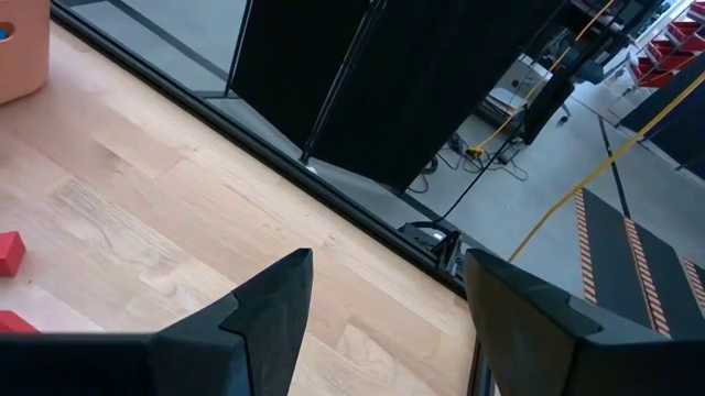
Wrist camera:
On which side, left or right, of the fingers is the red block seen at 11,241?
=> Left
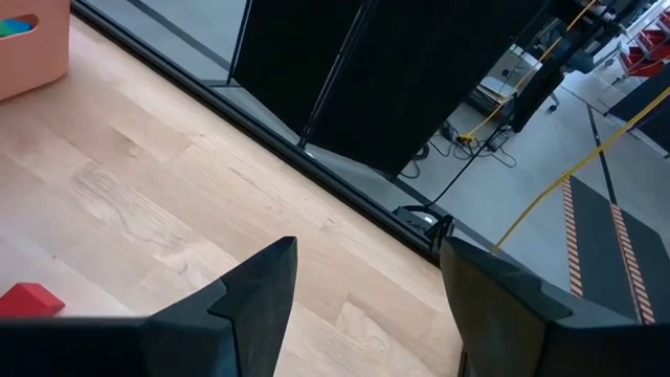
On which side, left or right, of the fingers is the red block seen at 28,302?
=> Left
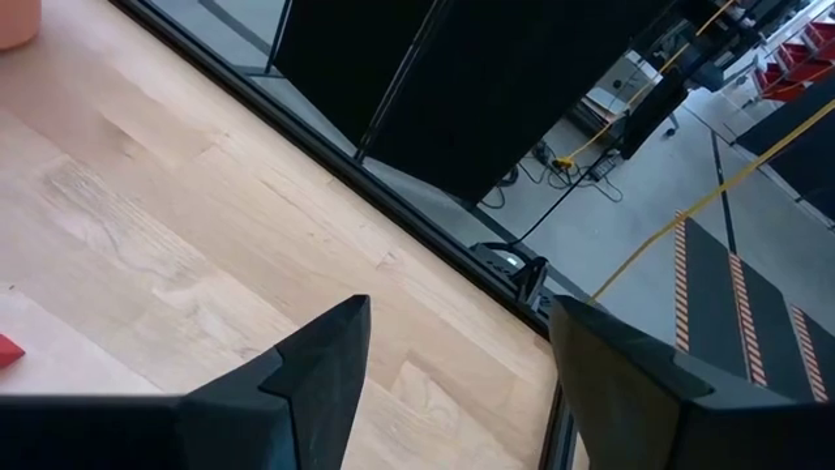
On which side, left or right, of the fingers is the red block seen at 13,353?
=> Left
